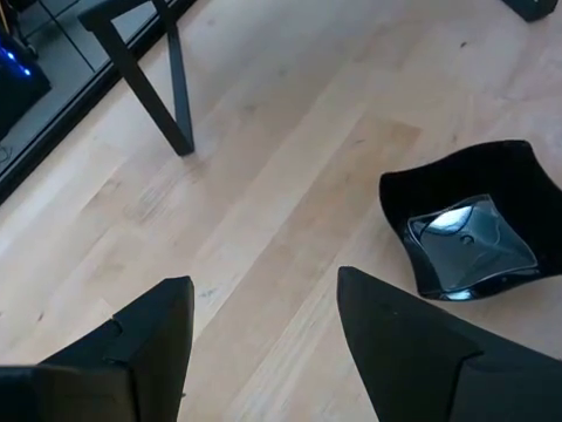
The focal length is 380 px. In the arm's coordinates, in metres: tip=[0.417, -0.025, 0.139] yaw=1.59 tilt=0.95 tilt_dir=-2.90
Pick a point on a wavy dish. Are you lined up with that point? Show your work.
Wavy dish: pixel (482, 235)
Where the gripper would land if it went straight down: (315, 372)
Gap right in the image ~ 0.113 m
Gap up in the image ~ 0.074 m
Image right, in the arm's axes = (cos(yaw), sin(yaw)) = (cos(1.59), sin(1.59)) = (-0.019, 1.000)
Image up, in the arm's axes = (-sin(yaw), cos(yaw)) = (-1.000, -0.019)
Move = gap right * image right + gap up * image up = 0.113 * (-0.019, 1.000) + 0.074 * (-1.000, -0.019) = (-0.076, 0.112) m
New position = tip + move = (0.417, -0.025) + (-0.076, 0.112) = (0.341, 0.087) m
Length of the move = sqrt((-0.076)**2 + 0.112**2) = 0.135 m
Lined up (within 0.02 m)? 0.135 >= 0.02, so no
